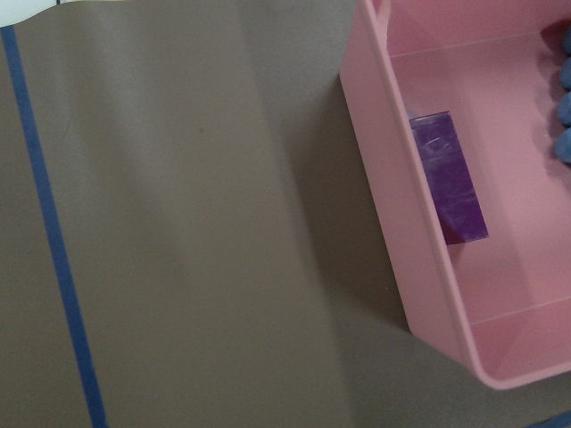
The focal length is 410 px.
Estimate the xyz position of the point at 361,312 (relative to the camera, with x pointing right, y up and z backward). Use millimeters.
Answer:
(56, -72, -309)

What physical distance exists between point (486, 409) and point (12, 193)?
0.38 m

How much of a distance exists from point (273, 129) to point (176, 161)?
0.08 m

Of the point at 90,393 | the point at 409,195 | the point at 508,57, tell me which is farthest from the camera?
the point at 508,57

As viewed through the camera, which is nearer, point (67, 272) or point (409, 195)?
point (409, 195)

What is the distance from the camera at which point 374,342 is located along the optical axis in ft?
1.01

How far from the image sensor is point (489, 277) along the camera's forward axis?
32.0 centimetres

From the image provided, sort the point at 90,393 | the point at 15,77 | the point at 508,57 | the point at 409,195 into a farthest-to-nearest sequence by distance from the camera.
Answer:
the point at 508,57 → the point at 15,77 → the point at 90,393 → the point at 409,195

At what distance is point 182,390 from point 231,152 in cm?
17.6

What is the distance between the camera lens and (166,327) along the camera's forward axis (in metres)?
0.29

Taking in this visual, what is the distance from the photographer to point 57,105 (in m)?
0.31

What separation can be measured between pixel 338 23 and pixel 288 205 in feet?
0.52

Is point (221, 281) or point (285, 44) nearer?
point (221, 281)

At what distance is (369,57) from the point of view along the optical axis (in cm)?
25.0

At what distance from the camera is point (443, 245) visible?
21.3cm

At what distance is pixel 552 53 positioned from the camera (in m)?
0.35

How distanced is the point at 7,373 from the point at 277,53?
12.01 inches

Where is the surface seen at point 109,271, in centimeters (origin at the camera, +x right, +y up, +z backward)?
(-12.6, -3.9, -29.7)

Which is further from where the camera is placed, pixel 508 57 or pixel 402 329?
pixel 508 57

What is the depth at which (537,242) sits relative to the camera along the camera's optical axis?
12.90 inches

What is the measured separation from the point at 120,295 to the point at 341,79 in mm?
234

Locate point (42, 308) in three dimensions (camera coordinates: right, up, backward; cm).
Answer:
(-17.0, -6.4, -29.0)

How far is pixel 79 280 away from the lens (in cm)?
29.4
